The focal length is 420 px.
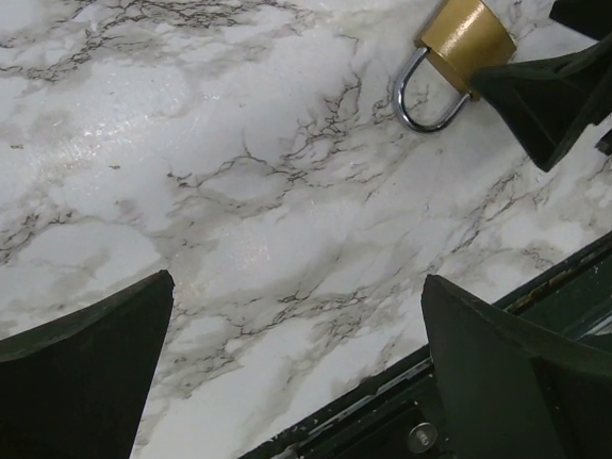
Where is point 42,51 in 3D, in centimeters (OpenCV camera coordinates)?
(-15.3, -10.3, 24.3)

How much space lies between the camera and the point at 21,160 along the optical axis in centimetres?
25.1

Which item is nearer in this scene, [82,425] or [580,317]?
[82,425]

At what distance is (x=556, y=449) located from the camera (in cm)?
6.8

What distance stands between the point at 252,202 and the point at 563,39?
11.31 inches

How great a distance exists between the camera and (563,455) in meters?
0.07

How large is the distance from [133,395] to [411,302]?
10.50 inches

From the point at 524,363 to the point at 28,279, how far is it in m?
0.29

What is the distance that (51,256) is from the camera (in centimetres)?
26.5

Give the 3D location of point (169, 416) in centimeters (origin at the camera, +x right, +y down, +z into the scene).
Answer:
(-10.1, 13.9, 30.8)

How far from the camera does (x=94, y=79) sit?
0.828 ft

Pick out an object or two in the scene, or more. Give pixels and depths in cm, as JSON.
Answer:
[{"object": "black rail", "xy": [567, 292], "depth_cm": 39.6}]

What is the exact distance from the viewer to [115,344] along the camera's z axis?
107 millimetres

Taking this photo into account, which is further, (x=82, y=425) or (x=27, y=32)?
(x=27, y=32)

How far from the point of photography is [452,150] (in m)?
0.33

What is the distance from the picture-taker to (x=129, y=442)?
11.5cm

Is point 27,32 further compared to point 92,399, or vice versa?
point 27,32

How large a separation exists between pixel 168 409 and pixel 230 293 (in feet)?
0.32
